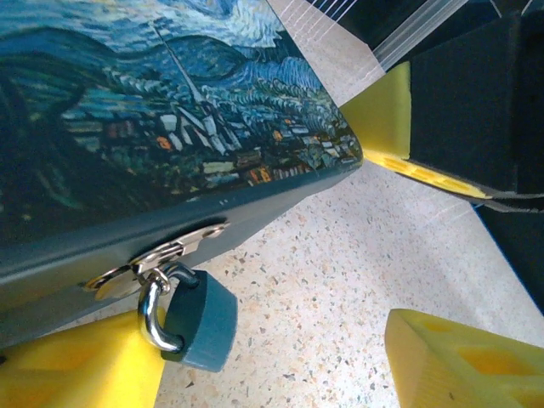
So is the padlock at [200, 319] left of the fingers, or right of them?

left

